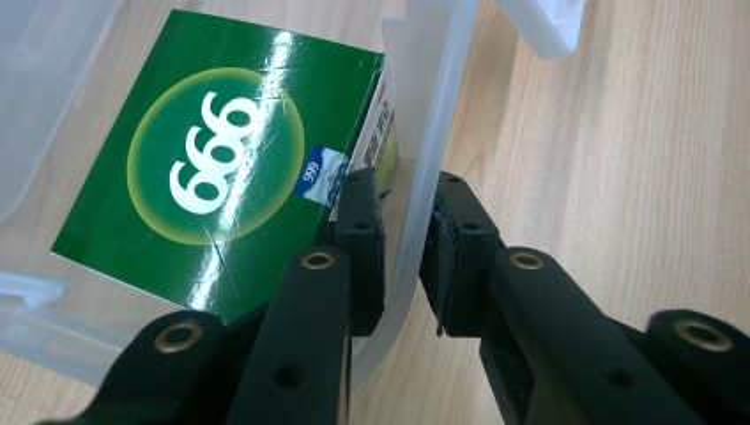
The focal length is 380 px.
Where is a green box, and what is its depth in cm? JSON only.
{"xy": [207, 195], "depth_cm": 10.4}
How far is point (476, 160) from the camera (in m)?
0.182
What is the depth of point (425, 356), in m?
0.163
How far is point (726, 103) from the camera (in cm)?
17.4
